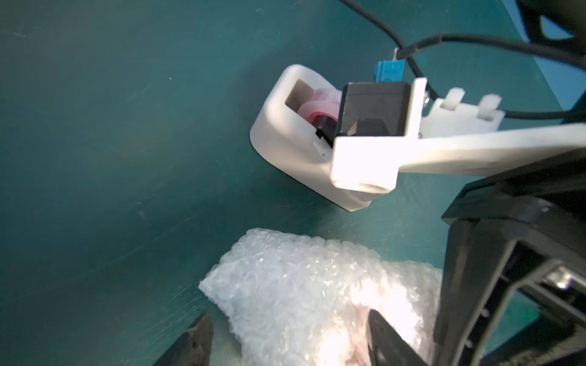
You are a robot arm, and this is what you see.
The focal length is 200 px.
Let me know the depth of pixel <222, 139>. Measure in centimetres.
16.4

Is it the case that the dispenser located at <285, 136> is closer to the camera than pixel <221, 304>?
no

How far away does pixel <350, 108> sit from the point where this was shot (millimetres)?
100

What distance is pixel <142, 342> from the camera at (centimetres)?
13.5

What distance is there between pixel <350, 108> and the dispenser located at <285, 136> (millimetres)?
49

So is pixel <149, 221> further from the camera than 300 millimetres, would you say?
no

